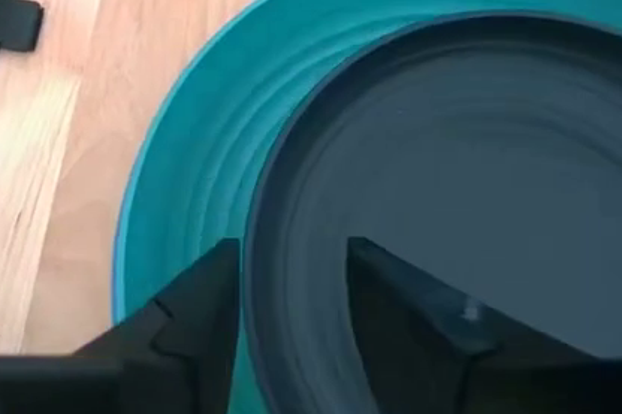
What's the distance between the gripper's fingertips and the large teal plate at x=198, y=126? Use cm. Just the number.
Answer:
8.9
